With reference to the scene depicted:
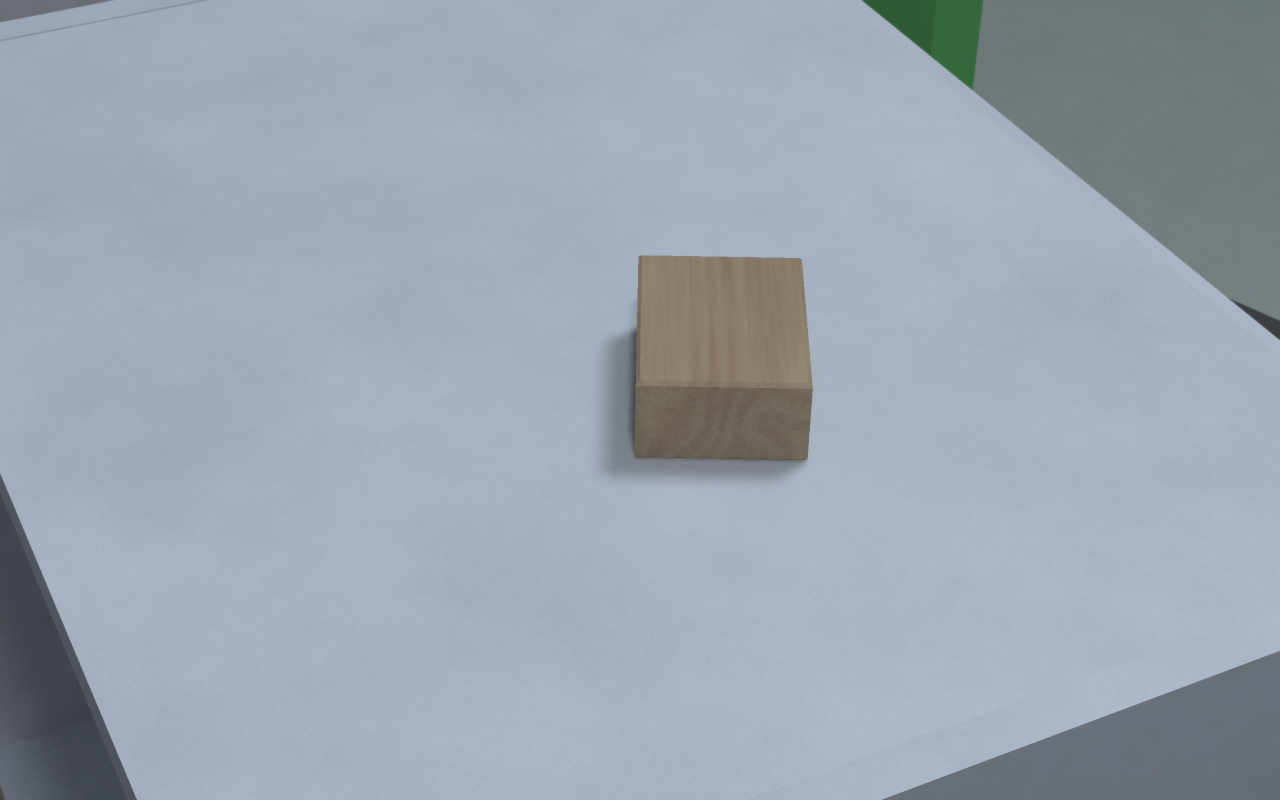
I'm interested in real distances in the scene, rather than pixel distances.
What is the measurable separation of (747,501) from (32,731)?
0.356 m

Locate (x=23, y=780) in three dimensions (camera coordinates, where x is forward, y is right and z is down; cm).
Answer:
(68.7, -19.0, 11.7)

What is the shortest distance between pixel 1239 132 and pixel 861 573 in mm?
2219

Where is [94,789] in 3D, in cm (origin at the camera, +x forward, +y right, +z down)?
(68.4, -16.7, 11.9)

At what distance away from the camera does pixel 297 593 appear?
0.403m

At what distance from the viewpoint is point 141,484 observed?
1.401 ft

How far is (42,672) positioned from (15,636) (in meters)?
0.018

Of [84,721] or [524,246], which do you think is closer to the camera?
[524,246]

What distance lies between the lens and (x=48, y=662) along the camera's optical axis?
2.255ft

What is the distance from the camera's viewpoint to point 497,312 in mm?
475

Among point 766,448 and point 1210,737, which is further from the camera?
point 766,448

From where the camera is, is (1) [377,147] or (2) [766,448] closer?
(2) [766,448]

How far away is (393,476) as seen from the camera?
0.430 m

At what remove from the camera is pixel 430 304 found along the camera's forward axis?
1.564ft

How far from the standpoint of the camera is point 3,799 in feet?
2.265

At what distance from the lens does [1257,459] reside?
438 millimetres

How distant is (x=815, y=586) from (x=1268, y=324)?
558 mm
